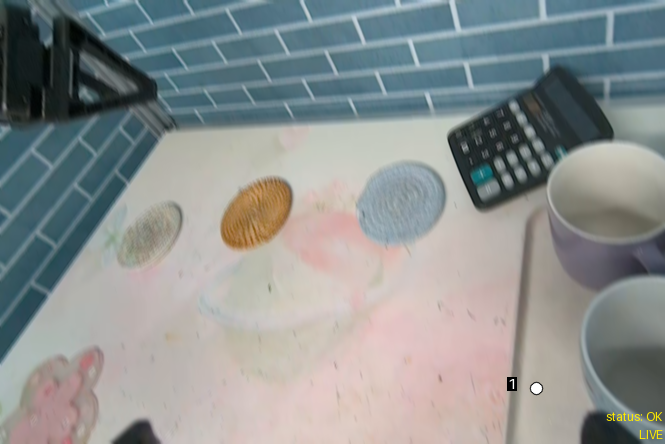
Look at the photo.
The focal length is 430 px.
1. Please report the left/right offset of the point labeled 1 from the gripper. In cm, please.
14.0 centimeters to the right
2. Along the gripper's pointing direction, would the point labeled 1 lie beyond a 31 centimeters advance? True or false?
false
